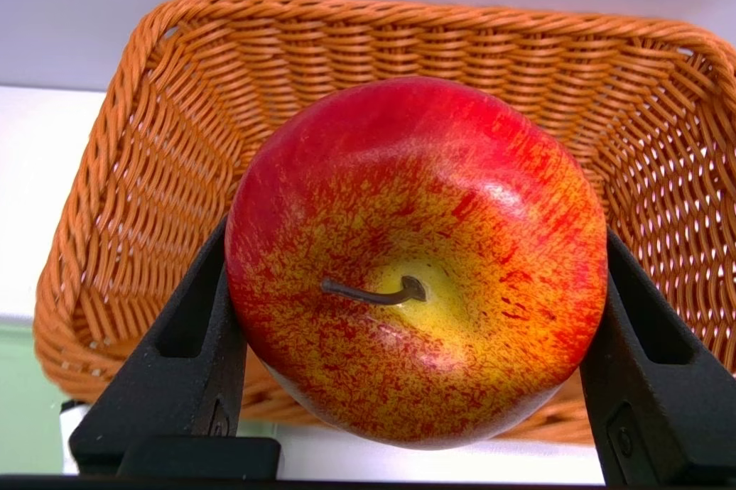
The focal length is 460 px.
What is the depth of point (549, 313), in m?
0.075
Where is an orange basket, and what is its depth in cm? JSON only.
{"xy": [639, 89], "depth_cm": 23.2}
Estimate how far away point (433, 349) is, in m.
0.077
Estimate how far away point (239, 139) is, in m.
0.282
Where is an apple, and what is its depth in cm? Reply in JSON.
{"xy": [415, 240], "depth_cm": 7.4}
